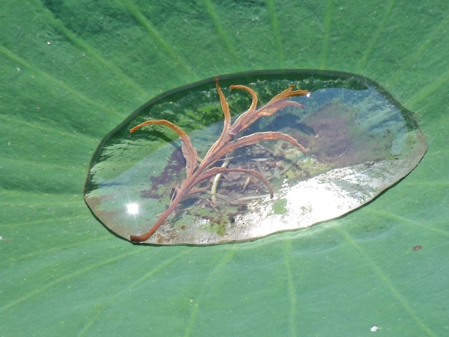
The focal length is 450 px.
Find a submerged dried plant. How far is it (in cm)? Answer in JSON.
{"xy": [224, 146], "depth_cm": 19.1}
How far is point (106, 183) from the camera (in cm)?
18.9
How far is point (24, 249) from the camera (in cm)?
17.3
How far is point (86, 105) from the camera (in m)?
0.184
